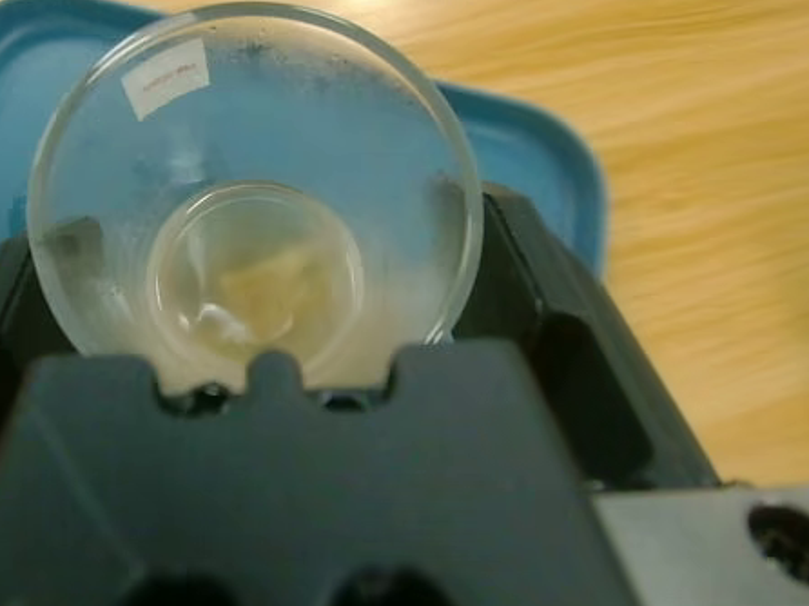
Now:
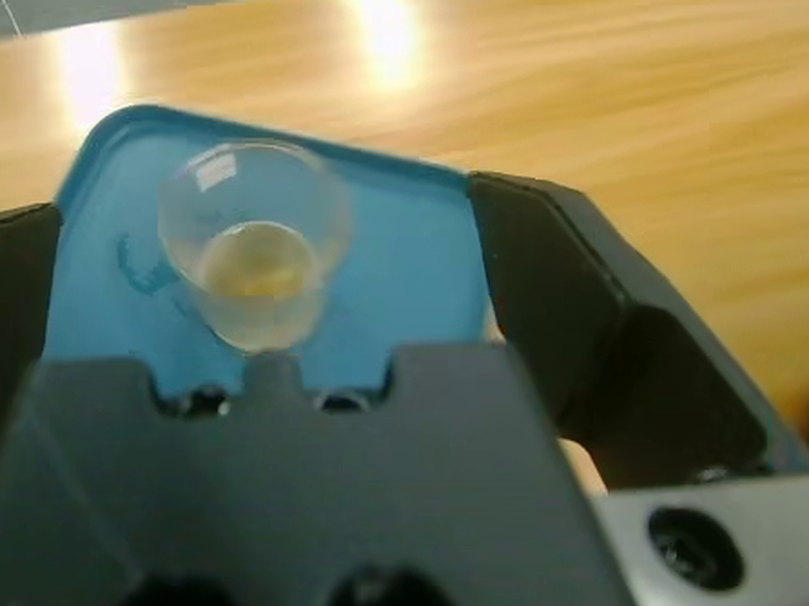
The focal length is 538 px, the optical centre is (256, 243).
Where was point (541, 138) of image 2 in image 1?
[632, 59]
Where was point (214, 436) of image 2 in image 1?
on the gripper
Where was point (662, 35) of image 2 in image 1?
out of view
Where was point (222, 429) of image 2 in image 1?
on the gripper
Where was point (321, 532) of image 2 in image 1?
on the gripper
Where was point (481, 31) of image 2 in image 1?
out of view
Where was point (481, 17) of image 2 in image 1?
out of view
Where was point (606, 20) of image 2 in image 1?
out of view
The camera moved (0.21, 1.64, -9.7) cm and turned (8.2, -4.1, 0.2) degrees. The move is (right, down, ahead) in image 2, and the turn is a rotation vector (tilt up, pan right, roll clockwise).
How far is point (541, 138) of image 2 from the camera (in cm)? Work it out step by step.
In image 1: (632, 59)
Lens distortion: small
Without the rotation = (632, 59) rotated by (-8.2, 4.1, -0.2) degrees = (676, 133)
Disparity in x = 676 - 541 = 135 px
Pixels from centre = 676 - 256 = 420 px
Depth = (focal length × move right - pixels from centre × move ahead) / disparity = (538 × 0.21 - 420 × (-9.7)) / 135 = (112.98 - (-4074)) / 135 = 4186.98 / 135 = 31.0 cm
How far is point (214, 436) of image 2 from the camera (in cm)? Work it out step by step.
In image 1: it moves with the camera, so can't triangulate
Depth ≈ 5.0 cm
